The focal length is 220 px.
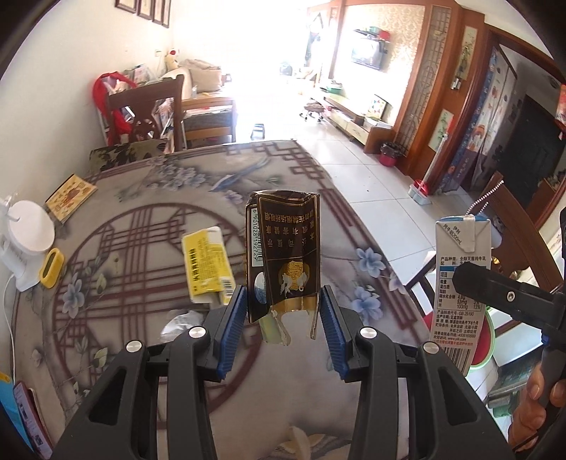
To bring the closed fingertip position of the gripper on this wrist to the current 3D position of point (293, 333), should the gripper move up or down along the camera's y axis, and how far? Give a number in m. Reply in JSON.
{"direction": "down", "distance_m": 0.098}

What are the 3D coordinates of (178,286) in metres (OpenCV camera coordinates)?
(-0.165, 0.075, 0.308)

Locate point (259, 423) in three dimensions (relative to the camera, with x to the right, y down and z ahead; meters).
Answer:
(-0.029, 0.230, 0.196)

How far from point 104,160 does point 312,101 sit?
360.7cm

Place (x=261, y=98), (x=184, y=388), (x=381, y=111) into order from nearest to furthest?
(x=184, y=388) < (x=381, y=111) < (x=261, y=98)

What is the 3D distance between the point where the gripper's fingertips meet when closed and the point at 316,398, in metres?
0.202

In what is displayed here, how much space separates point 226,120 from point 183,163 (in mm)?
1660

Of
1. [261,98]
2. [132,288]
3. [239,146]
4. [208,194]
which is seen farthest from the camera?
[261,98]

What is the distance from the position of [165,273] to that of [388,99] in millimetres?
3019

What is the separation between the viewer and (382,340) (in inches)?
2.76

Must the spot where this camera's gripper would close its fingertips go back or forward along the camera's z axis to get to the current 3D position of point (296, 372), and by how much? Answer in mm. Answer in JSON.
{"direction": "forward", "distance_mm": 117}

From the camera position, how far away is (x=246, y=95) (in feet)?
11.063

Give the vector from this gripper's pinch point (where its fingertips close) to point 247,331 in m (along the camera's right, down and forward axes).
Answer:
(-0.049, 0.094, 0.149)

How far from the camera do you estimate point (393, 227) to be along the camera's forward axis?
157.8 cm

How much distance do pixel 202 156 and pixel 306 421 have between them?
64.3cm

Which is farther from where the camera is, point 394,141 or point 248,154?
point 394,141

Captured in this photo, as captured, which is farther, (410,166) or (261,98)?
(261,98)

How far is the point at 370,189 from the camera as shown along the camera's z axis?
1885 mm

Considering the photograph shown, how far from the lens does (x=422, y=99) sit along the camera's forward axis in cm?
162.4

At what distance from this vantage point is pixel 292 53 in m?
3.604

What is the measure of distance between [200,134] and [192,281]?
81.30 inches

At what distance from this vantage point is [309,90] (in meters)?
3.639

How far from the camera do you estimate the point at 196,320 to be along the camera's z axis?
0.252 meters

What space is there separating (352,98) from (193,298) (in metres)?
3.653

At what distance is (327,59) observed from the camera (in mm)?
2956

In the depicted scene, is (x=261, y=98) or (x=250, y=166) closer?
(x=250, y=166)

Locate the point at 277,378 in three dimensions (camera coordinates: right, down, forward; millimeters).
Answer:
(-8, 182, 240)
